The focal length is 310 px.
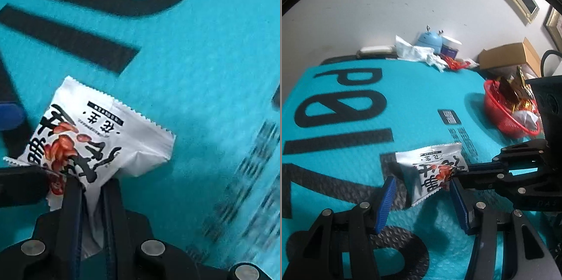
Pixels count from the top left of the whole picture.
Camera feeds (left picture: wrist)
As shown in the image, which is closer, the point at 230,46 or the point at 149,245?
the point at 149,245

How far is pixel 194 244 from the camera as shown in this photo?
132 mm

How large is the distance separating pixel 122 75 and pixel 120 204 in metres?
0.103

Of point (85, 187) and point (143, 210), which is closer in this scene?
point (85, 187)

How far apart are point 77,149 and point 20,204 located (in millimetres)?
34

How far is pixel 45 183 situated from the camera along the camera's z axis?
0.394ft

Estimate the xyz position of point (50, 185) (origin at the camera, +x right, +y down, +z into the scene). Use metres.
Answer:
(-0.037, 0.020, 0.123)

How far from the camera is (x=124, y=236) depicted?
0.089 m

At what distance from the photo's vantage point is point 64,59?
20.6 cm

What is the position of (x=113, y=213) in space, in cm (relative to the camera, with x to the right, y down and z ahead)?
(-0.8, 2.4, 9.9)

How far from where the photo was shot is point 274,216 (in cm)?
12.8

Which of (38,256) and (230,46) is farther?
(230,46)

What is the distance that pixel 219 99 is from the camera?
161mm

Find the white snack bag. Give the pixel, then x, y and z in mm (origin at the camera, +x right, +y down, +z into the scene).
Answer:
(99, 141), at (-17, 1, 127)

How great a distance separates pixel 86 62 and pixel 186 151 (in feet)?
0.311

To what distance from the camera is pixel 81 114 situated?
0.448 feet

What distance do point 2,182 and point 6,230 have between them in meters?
0.065

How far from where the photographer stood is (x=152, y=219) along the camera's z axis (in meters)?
0.142
